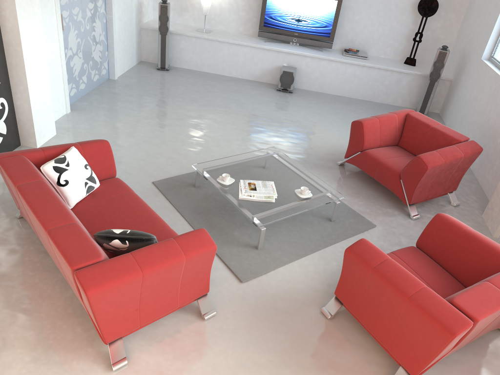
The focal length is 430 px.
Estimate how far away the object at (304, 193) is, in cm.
424.4
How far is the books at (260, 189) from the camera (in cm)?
419.5
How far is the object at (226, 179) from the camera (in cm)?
426.7
